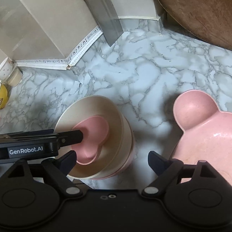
Input: How far is the pink bear-shaped plate located at <222, 142> from where the picture was taken?
(A) 15.9 centimeters
(B) 32.1 centimeters
Output: A
Input: The spotted cup located at <5, 69> — depth?
(A) 21.2 centimeters
(B) 38.9 centimeters
Output: B
Input: From this vantage point, how far off is the heart dish located at <94, 137>?
(A) 27.4 centimeters
(B) 17.7 centimeters
(C) 42.5 centimeters
(D) 11.4 centimeters
Output: B
